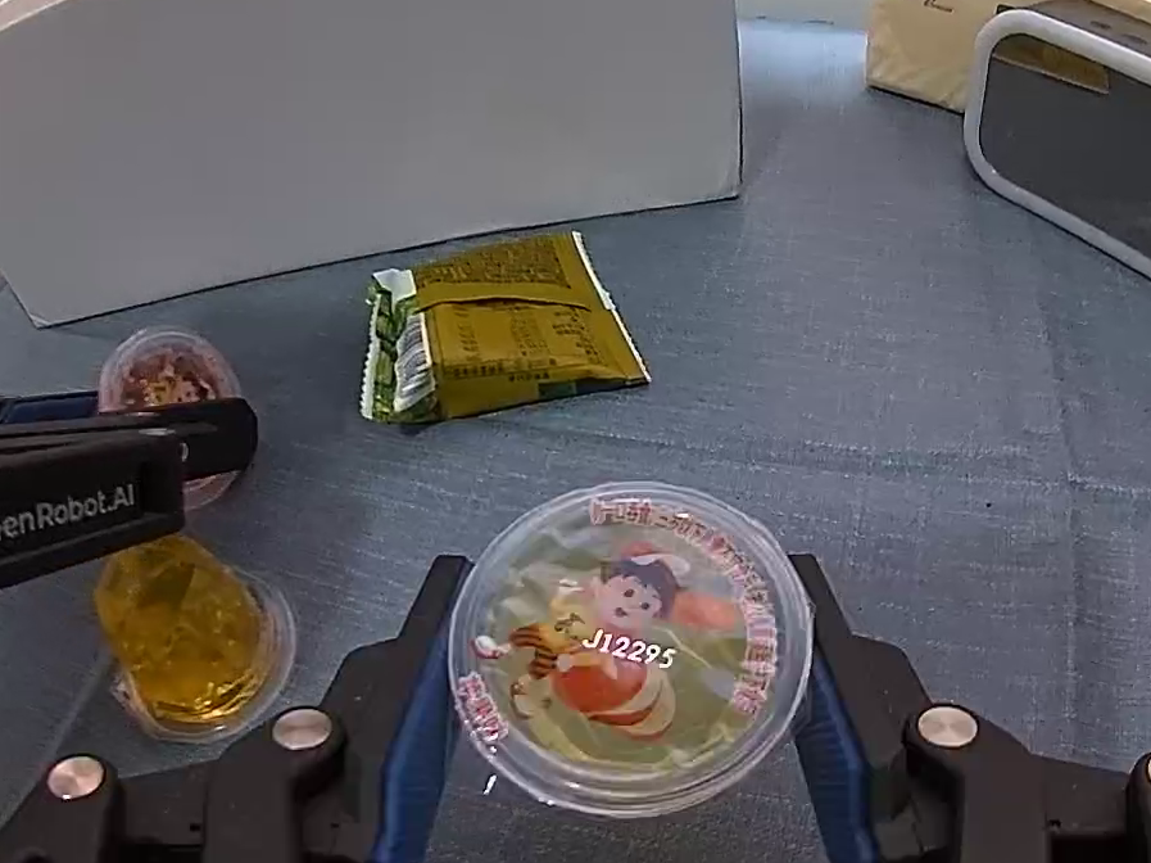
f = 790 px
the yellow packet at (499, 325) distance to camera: 0.202m
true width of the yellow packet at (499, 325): 0.069m
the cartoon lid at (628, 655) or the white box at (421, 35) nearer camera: the cartoon lid
